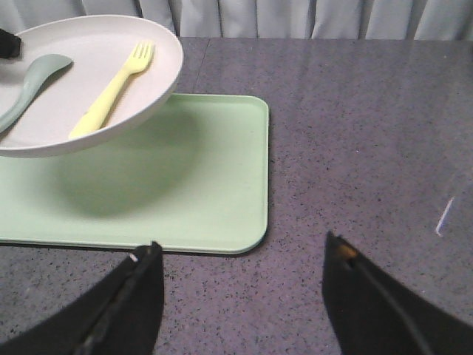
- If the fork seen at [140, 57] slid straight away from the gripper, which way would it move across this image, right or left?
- left
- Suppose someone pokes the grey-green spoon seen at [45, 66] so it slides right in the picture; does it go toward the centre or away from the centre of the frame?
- toward the centre
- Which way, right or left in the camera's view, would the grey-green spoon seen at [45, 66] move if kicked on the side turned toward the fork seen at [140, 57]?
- left
